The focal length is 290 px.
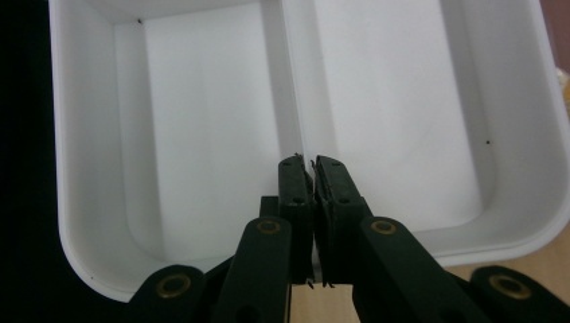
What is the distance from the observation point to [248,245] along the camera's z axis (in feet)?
0.21

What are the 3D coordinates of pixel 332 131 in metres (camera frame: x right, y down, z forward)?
(0.031, -0.019, 0.187)

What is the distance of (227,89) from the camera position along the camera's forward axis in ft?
0.65

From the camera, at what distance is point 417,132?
0.19 meters

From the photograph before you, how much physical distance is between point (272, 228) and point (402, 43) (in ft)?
0.57

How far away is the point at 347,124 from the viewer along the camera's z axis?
18.8 cm

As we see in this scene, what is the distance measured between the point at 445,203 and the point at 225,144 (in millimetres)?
141

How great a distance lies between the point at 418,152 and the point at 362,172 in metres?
0.04

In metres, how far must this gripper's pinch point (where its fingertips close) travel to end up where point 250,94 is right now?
0.10

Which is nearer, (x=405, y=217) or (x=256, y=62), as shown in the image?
(x=405, y=217)

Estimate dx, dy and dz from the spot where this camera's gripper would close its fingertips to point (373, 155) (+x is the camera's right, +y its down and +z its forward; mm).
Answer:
(46, -10, 70)

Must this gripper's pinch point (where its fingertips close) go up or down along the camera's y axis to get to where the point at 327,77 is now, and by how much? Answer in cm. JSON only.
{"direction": "up", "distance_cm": 6.2}

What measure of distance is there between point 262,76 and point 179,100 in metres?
0.06

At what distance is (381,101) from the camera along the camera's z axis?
0.621 ft

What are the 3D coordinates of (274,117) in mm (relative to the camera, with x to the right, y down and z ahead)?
(-6, -28, 192)

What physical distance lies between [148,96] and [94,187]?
6.9cm

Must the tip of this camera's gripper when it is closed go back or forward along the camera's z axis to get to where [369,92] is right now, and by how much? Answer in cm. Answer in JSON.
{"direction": "forward", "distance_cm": 7.8}

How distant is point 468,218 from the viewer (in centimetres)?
17.2

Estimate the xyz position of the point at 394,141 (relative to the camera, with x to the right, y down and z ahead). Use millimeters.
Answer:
(69, -12, 184)

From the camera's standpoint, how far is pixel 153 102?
0.647 ft

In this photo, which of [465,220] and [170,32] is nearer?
[465,220]

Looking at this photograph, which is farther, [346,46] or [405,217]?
[346,46]

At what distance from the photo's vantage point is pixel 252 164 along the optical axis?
0.19 m

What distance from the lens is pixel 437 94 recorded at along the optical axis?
0.19 metres

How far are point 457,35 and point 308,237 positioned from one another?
0.18 m
